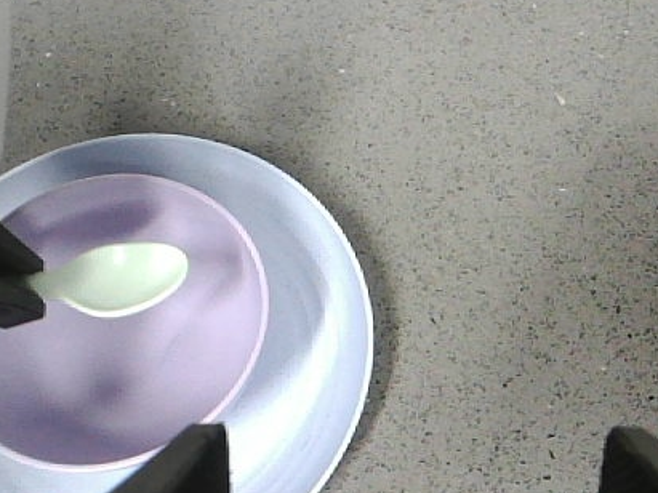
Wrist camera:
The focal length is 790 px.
Along whichever side is longest, how long is the spoon near (117, 279)?
Answer:
6 centimeters
For the log: distance between the purple bowl near (71, 389) and the spoon near (117, 279)?
Answer:
7 centimeters
Tell me the distance from the viewpoint to the purple bowl near (71, 389).
Answer:
37 centimeters
